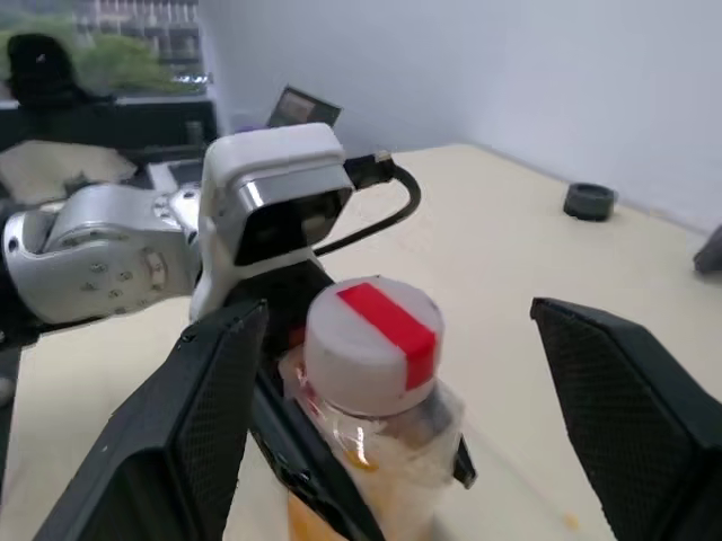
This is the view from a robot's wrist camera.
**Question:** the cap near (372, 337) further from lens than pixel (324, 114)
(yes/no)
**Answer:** No.

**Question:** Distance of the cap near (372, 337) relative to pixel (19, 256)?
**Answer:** 19.0 cm.

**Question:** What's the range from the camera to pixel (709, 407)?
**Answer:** 6.2 cm.

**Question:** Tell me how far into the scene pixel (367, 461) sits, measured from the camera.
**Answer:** 12.7 cm.

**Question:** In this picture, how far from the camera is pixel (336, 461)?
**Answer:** 13.1 cm.

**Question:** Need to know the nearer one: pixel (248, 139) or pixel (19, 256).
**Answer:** Pixel (248, 139).

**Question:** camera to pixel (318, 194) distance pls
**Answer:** 15.2 cm.

